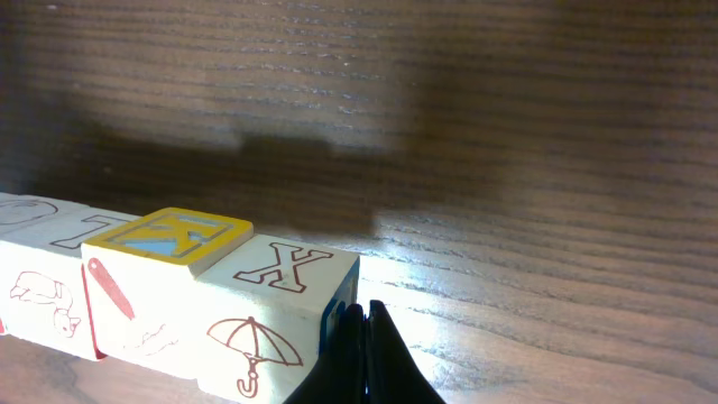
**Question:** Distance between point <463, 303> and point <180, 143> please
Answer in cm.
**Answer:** around 11.5 cm

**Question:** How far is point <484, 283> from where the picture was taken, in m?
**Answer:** around 0.124 m

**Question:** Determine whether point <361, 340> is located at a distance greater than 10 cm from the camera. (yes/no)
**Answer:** no

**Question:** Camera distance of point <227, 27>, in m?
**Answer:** around 0.118 m

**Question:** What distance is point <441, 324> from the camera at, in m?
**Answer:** around 0.131 m

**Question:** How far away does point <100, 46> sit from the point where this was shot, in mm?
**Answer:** around 126 mm

